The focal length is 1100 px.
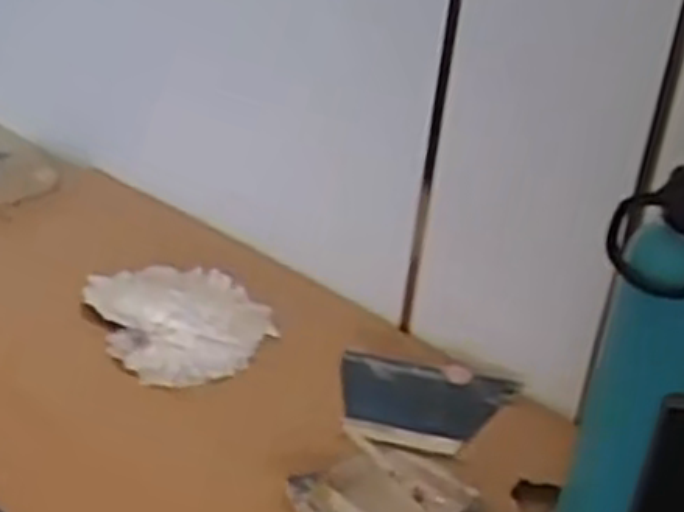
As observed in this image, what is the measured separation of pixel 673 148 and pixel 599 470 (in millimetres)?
260

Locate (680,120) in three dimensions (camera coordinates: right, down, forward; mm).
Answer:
(237, -95, 819)

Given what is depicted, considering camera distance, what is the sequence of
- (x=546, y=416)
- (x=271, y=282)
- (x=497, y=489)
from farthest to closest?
(x=271, y=282) > (x=546, y=416) > (x=497, y=489)

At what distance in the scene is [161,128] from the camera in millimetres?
1018

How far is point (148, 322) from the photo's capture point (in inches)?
34.31

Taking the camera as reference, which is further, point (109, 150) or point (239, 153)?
point (109, 150)

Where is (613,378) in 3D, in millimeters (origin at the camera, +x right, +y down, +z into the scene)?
(161, 74, 682)

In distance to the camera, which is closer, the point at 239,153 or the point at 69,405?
the point at 69,405

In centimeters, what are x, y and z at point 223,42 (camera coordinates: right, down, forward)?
(-9.2, -16.5, 85.7)

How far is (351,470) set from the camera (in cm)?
74.7

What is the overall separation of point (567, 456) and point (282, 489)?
20.4 centimetres

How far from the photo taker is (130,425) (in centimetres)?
82.1

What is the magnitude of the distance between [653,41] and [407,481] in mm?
469

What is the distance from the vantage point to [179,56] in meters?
0.910

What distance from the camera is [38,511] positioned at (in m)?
0.762

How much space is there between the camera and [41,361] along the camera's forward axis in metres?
0.875

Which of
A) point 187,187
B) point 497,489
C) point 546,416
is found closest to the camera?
point 497,489

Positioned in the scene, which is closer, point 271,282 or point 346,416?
point 346,416

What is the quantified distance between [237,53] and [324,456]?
1.051 feet

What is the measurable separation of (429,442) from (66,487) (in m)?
0.266

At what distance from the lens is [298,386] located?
85.0 centimetres

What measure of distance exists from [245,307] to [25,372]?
0.190 m

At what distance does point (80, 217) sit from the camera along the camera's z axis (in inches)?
41.12
